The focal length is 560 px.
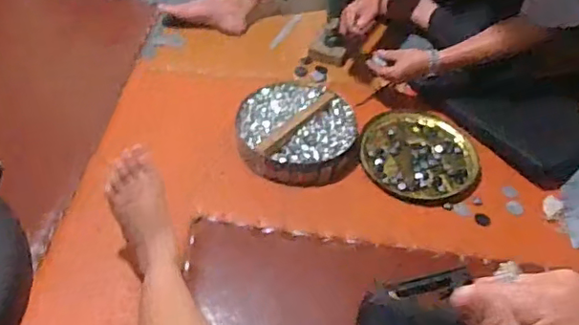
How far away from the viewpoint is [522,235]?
1.089 metres

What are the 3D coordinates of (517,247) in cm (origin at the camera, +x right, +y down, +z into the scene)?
(43.9, 16.3, 107.3)

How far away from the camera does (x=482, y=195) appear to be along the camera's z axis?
1143mm

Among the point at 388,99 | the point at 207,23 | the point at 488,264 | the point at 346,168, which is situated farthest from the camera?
the point at 207,23

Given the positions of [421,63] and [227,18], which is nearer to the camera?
[421,63]

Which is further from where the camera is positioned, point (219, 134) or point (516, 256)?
point (219, 134)

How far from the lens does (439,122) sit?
1264mm

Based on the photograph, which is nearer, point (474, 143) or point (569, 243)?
point (569, 243)

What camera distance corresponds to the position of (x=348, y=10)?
125.5cm

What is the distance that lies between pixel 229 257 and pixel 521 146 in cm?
67.5

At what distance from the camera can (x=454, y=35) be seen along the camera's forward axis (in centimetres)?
142.6

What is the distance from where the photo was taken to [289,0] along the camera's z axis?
1.489 meters

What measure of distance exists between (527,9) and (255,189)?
0.695m

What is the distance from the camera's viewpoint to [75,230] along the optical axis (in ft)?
3.284

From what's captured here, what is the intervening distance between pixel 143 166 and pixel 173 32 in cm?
60.0

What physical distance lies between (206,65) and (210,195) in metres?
0.447

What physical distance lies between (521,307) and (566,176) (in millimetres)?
968

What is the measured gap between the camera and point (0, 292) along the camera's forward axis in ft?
2.894

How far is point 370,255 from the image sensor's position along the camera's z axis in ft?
3.434

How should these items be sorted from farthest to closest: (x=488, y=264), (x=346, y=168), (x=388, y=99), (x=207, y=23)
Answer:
(x=207, y=23), (x=388, y=99), (x=346, y=168), (x=488, y=264)

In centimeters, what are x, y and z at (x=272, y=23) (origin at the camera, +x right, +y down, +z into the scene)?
(-4.5, -37.2, 149.1)

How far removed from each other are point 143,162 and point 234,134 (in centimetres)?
29.1

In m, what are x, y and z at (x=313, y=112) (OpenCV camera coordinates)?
(0.053, -0.109, 1.210)
